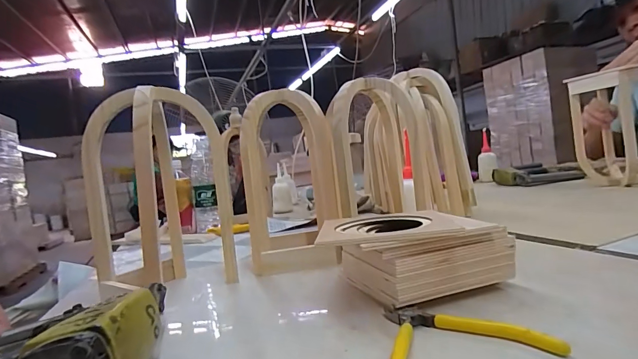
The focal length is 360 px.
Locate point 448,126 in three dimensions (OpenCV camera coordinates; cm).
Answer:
(23.0, -9.3, 64.2)

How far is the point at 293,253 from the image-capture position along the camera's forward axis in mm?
482

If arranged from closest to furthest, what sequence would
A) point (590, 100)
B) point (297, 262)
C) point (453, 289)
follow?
point (453, 289), point (297, 262), point (590, 100)

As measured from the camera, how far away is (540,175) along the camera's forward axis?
0.989m

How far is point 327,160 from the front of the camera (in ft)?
1.710

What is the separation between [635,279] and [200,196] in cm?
81.3

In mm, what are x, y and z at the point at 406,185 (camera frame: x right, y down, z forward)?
(146, 10, 608)

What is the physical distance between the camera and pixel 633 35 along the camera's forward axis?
94.6 centimetres

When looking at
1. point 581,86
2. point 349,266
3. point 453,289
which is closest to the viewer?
point 453,289

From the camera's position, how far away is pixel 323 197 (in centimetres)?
55.2

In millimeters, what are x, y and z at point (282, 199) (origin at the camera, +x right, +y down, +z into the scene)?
(-118, 65, 1174)

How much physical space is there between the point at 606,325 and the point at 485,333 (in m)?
0.088

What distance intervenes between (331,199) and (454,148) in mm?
260

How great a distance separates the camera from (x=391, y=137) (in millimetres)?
590

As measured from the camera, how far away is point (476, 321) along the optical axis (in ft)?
0.862

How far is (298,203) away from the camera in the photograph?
131.9 cm

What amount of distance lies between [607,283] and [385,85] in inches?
12.99

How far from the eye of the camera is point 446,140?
65.1cm

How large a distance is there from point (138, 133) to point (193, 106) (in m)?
0.095

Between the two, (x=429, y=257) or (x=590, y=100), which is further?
(x=590, y=100)

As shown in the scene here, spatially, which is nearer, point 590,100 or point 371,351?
point 371,351

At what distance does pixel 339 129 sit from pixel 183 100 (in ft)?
0.646

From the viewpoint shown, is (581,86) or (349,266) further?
(581,86)
